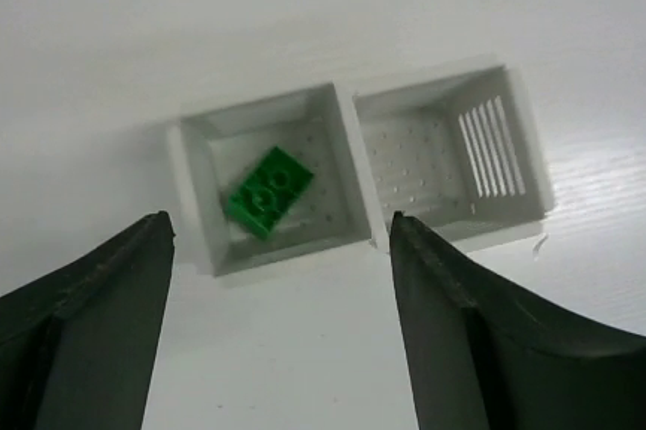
Question: Distance the end effector must still advance to draw level with the small green brick (millimetres)? Answer in JSON.
Answer: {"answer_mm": 136}

Question: Measure the sideways offset of the small green brick from the jaws. I need it in millimetres. Answer in JSON. Use signs: + is right.
Answer: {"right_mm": -9}

